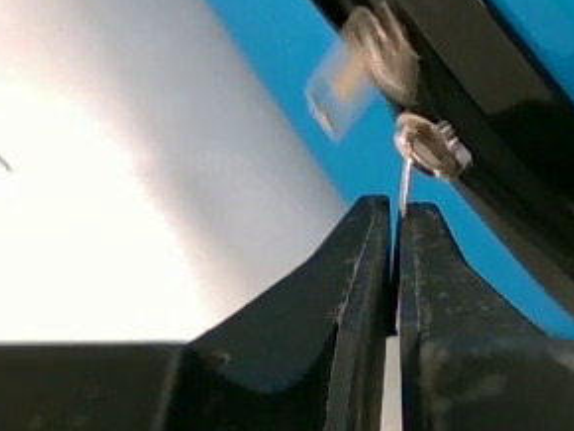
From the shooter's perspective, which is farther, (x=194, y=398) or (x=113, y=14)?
(x=113, y=14)

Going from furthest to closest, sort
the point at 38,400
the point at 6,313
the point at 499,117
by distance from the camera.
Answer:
the point at 6,313 > the point at 499,117 > the point at 38,400

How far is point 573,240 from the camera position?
133 millimetres

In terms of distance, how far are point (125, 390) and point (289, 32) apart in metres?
0.171

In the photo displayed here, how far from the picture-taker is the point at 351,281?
0.099m

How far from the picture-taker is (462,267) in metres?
0.102

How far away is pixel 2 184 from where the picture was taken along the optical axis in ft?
0.773

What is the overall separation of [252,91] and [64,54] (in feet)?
0.196

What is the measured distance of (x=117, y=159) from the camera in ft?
0.802

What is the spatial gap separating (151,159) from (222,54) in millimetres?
45

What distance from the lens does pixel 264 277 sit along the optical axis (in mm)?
242

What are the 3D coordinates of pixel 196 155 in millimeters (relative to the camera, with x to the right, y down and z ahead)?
(-29, -20, 250)

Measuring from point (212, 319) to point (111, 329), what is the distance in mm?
28

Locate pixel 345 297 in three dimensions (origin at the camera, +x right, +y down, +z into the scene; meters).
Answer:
(0.007, 0.010, 0.094)

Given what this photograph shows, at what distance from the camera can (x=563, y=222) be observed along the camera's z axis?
0.132 m

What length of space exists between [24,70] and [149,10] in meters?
0.044

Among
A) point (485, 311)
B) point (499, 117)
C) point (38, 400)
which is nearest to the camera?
point (38, 400)

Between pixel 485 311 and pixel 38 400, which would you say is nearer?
pixel 38 400

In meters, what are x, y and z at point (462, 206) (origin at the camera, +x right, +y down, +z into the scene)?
(0.036, -0.002, 0.154)

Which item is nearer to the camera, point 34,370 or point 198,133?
point 34,370

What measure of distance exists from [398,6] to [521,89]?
28 millimetres

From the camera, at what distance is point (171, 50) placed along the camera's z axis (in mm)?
259

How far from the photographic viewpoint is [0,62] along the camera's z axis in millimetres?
246
